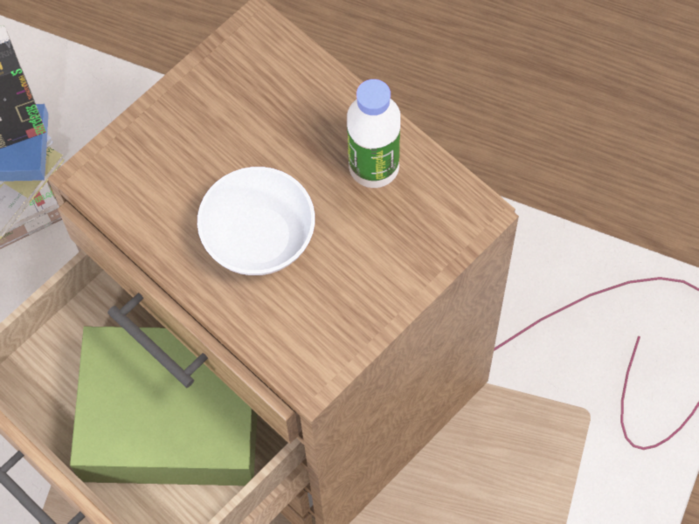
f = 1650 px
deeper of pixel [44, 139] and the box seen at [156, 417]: pixel [44, 139]
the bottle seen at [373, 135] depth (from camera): 4.9 ft
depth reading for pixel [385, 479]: 6.4 ft
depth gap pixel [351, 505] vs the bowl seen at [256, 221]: 1.1 ft
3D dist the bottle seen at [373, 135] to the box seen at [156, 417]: 1.2 ft
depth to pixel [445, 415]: 6.4 ft
